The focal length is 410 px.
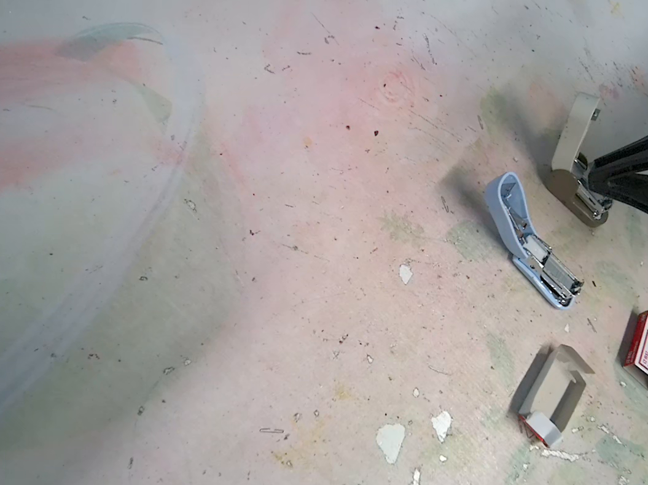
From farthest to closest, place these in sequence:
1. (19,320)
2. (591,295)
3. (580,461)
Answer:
(591,295) → (580,461) → (19,320)

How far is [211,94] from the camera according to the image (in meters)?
0.29

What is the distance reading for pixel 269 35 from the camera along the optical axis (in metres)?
0.32

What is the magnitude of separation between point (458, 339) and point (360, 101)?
0.581 feet

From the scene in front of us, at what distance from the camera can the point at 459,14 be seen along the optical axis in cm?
37.2

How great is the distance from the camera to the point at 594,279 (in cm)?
30.7

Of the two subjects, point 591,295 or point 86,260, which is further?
point 591,295

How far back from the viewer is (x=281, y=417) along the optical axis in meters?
0.23

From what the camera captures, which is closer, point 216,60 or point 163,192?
point 163,192

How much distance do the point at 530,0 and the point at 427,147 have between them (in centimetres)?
22.3

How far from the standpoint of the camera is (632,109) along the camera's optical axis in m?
0.39

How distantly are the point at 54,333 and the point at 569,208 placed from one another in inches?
14.13

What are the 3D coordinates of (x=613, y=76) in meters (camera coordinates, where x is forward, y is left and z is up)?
(0.400, -0.304, 0.163)

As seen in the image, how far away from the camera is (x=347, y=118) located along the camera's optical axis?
1.008ft

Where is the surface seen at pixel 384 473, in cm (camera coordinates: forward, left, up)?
(22.9, -3.6, -12.6)

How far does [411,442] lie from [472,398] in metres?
0.05

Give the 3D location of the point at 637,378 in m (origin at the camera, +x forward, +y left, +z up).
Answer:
(0.285, -0.252, -0.102)

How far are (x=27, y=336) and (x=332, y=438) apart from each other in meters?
0.16

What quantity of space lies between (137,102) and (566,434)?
0.34 m

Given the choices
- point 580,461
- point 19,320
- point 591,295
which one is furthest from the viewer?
point 591,295

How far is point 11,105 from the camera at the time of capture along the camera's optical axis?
0.866 ft

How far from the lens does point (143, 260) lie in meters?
0.25
